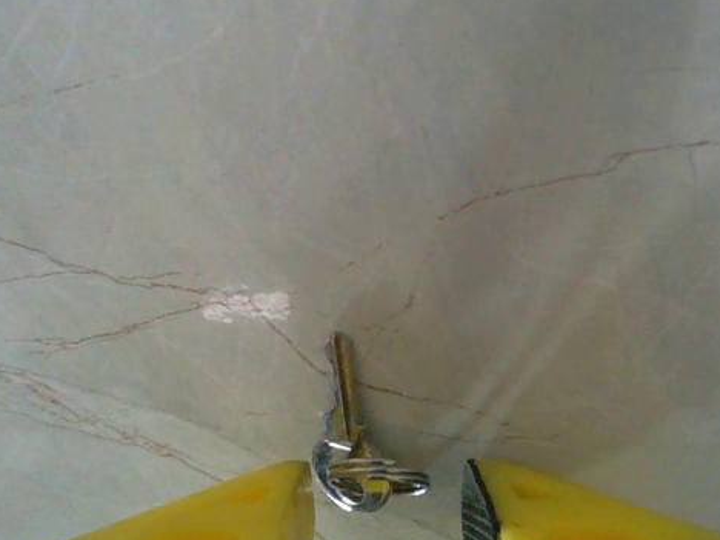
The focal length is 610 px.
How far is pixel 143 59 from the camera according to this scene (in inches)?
3.03

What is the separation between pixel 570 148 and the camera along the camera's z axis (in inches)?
2.66

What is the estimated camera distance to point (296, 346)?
8.9 cm

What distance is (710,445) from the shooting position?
0.255 ft

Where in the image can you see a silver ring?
(368, 479)

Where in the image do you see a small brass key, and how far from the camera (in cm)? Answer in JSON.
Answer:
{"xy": [343, 388], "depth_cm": 8.8}

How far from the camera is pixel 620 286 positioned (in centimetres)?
7.2

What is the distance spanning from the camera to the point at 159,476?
0.109 metres

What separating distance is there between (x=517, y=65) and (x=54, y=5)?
59mm

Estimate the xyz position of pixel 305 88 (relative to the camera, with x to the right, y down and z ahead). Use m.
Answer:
(-0.007, -0.022, 0.073)

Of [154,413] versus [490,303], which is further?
[154,413]

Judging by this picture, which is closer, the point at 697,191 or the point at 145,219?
the point at 697,191

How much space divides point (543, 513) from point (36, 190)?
0.273ft

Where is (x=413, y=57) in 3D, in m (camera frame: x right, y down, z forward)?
(0.006, -0.024, 0.068)

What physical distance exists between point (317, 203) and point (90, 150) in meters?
0.034

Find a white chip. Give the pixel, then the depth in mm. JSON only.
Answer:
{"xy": [245, 305], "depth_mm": 89}

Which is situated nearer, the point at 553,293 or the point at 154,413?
the point at 553,293

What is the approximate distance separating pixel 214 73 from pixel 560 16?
0.041m

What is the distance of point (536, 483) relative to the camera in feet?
0.263

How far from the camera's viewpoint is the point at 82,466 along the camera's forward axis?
0.374 ft
